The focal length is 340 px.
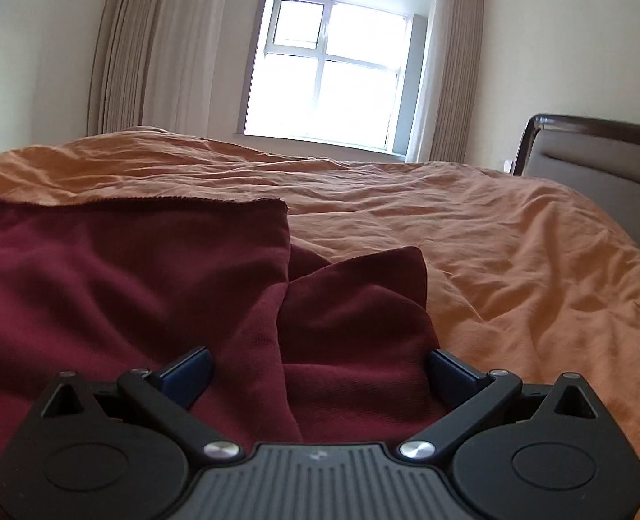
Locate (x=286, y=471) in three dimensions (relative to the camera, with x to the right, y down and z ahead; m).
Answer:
(-0.006, 0.037, 0.050)

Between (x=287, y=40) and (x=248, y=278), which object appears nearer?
(x=248, y=278)

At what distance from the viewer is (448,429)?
2.47 inches

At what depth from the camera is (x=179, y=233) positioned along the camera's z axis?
21.9 cm

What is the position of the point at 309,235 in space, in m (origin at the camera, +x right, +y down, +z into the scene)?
(-0.010, -0.024, 0.322)

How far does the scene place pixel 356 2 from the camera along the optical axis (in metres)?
2.549

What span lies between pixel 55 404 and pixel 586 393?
0.467 ft

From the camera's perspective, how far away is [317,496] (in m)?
0.044

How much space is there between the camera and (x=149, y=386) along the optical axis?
0.256ft

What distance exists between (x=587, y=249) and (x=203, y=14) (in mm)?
2890

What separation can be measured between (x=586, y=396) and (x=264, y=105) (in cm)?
308.2

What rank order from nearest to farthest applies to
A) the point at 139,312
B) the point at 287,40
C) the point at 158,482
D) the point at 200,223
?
1. the point at 158,482
2. the point at 139,312
3. the point at 200,223
4. the point at 287,40

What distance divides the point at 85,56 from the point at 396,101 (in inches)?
111.19

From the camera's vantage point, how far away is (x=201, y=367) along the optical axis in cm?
11.8

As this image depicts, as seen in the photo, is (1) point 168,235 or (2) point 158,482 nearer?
(2) point 158,482

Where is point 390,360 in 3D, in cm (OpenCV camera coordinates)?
(3.0, 4.3, 13.6)

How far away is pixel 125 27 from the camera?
1960mm

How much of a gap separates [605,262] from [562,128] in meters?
1.406

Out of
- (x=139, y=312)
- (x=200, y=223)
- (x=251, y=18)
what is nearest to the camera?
(x=139, y=312)

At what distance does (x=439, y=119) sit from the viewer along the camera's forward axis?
8.149 feet

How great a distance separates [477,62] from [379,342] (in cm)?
307.5

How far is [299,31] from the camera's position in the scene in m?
2.662
